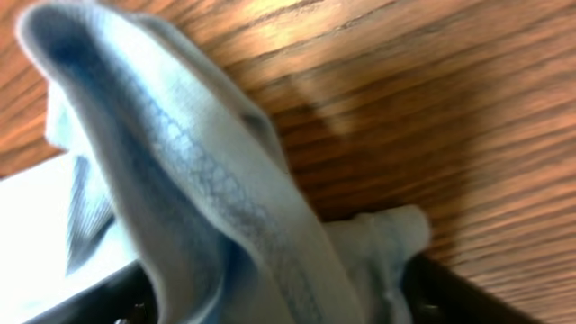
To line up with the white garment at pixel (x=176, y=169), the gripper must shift left.
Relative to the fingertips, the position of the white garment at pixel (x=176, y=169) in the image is higher.
